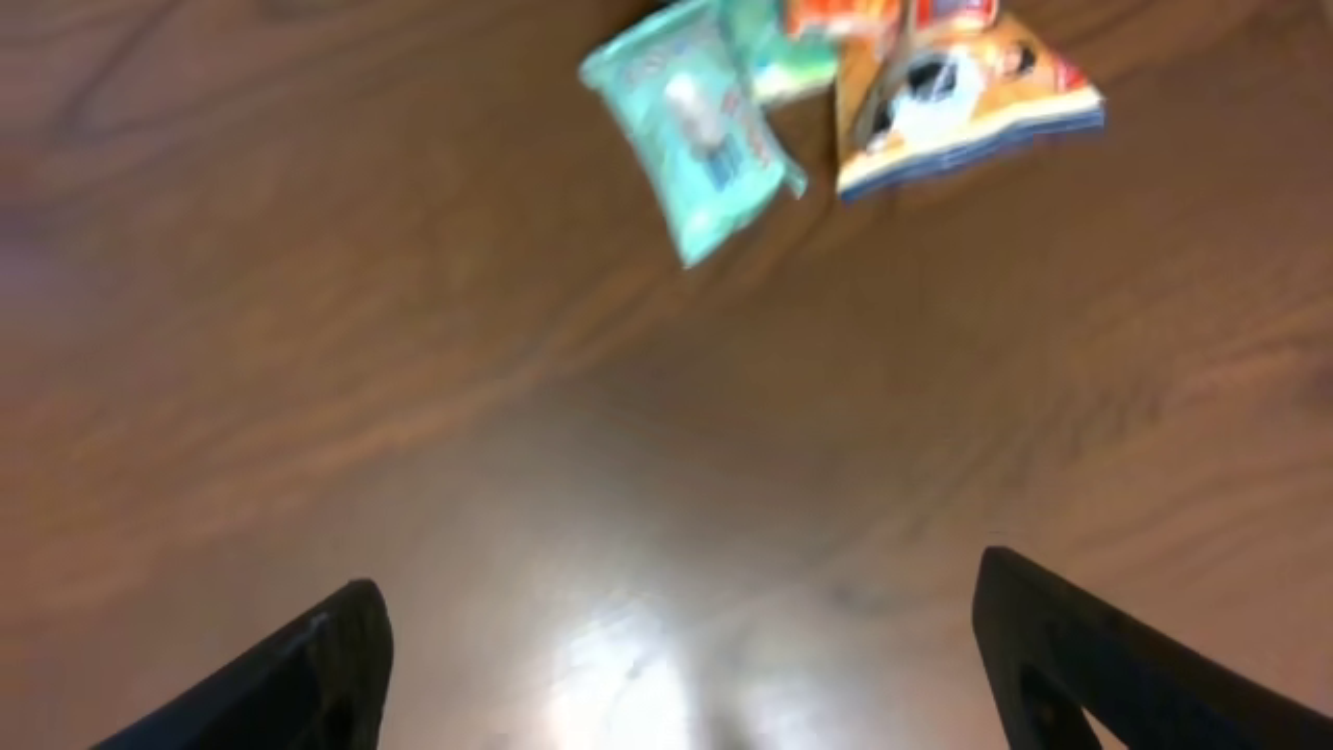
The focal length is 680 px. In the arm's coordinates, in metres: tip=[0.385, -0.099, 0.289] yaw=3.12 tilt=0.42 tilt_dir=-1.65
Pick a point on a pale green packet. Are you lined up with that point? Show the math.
Pale green packet: pixel (663, 76)
Spot straight below the gripper: (649, 425)
Gap right in the image ≈ 0.006 m
Gap up in the image ≈ 0.187 m
Image right, in the arm's axes = (cos(yaw), sin(yaw)) = (cos(3.12), sin(3.12)) = (-1.000, 0.022)
Image up, in the arm's axes = (-sin(yaw), cos(yaw)) = (-0.022, -1.000)
Move = gap right × image right + gap up × image up = 0.006 × (-1.000, 0.022) + 0.187 × (-0.022, -1.000) = (-0.010, -0.187) m
New position = tip + move = (0.385, -0.099) + (-0.010, -0.187) = (0.375, -0.286) m
Distance to move = √((-0.010)² + (-0.187)²) = 0.187 m
Lined up (within 0.02 m)? 0.187 ≥ 0.02, so no
